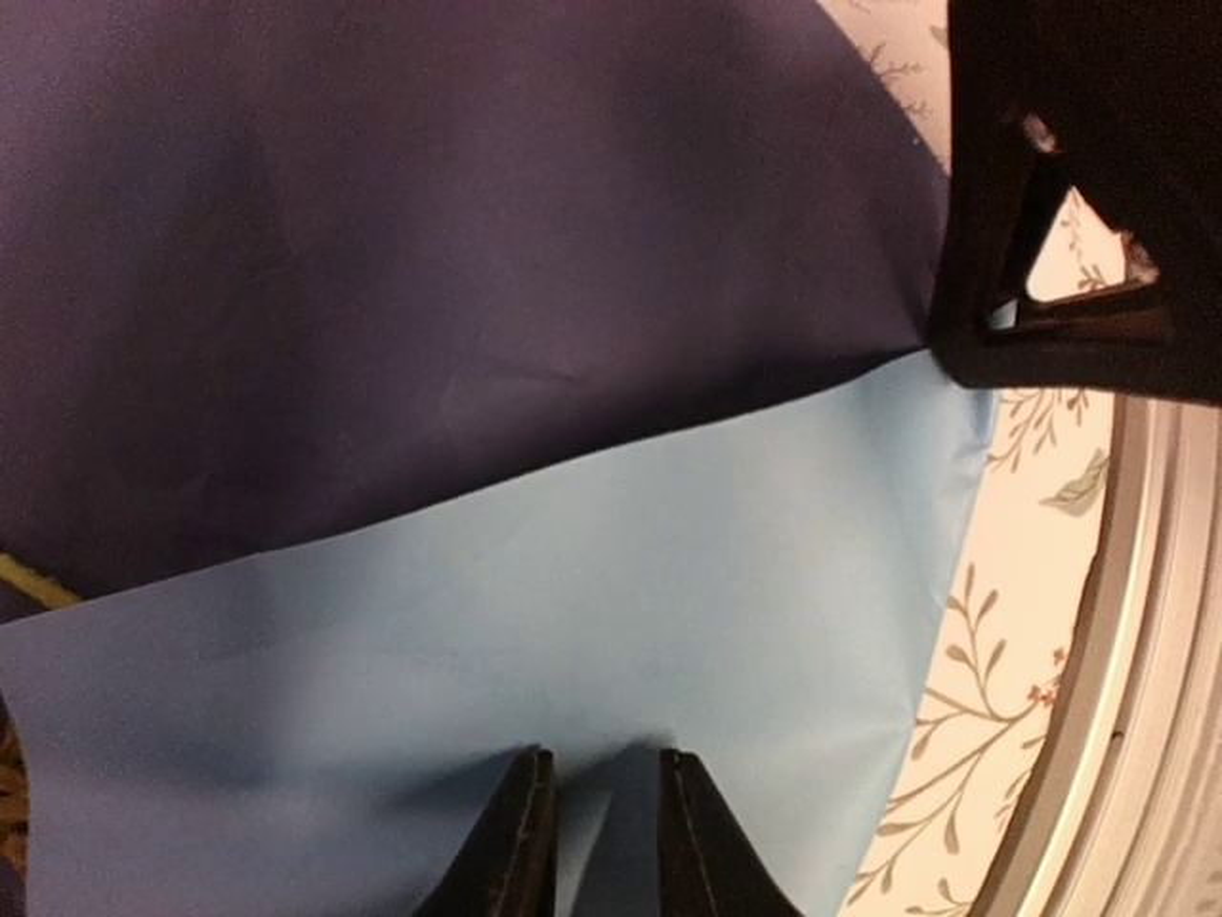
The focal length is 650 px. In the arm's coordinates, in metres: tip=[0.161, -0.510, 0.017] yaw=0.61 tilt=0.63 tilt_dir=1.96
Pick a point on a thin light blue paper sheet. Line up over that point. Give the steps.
Thin light blue paper sheet: pixel (277, 734)
Spot straight below the gripper: (605, 774)
Gap right in the image ≈ -0.053 m
Gap up in the image ≈ 0.005 m
Image right, in the arm's axes = (cos(yaw), sin(yaw)) = (cos(0.61), sin(0.61)) = (0.820, 0.573)
Image up, in the arm's axes = (-sin(yaw), cos(yaw)) = (-0.573, 0.820)
Move = gap right * image right + gap up * image up = -0.053 * (0.820, 0.573) + 0.005 * (-0.573, 0.820) = (-0.046, -0.026) m
Goal = tip + move = (0.161, -0.510) + (-0.046, -0.026) = (0.115, -0.536) m
Distance to move = sqrt((-0.046)^2 + (-0.026)^2) = 0.053 m
Lined up before moving (within 0.02 m)? 0.053 >= 0.02, so no
